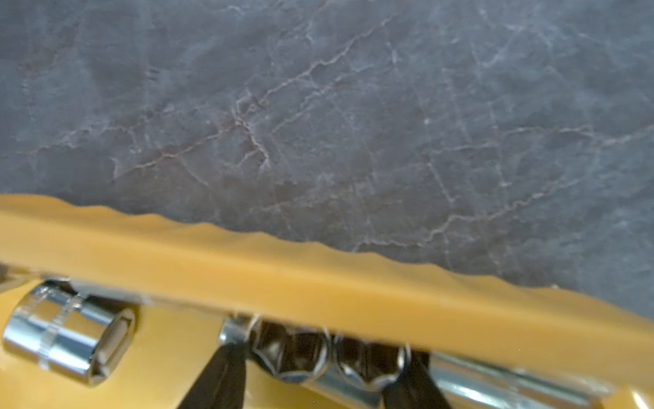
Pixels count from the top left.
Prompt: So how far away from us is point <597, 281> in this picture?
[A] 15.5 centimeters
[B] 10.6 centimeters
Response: B

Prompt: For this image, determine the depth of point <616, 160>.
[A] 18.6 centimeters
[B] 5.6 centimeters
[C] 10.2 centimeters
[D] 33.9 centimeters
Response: C

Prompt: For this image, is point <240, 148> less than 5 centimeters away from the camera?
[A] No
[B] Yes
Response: A

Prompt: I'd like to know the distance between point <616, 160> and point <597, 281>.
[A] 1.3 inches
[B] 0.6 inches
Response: A

